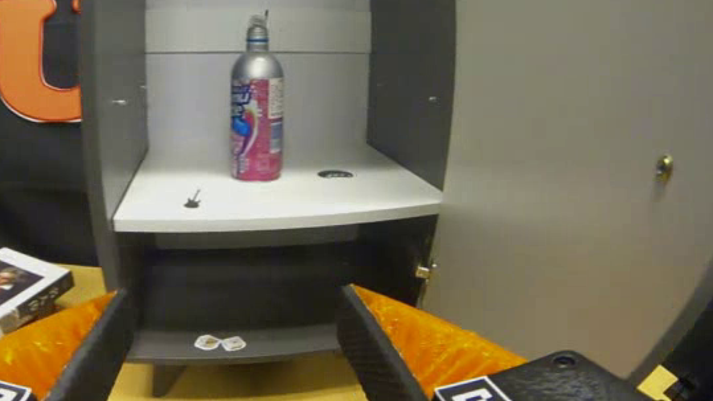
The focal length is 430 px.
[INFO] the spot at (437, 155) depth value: 469 mm
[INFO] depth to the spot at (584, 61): 252 mm
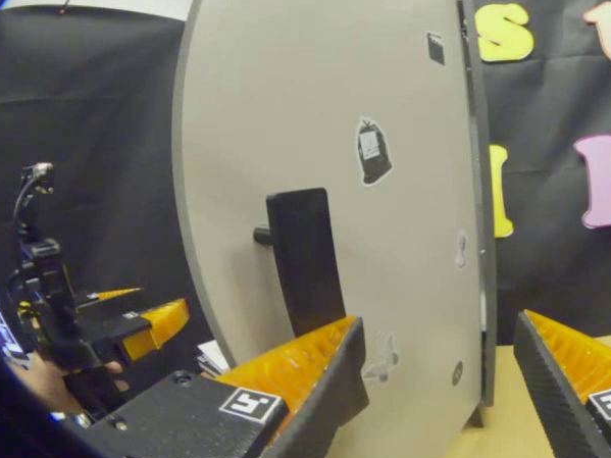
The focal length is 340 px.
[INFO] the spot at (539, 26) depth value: 544 mm
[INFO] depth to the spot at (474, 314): 349 mm
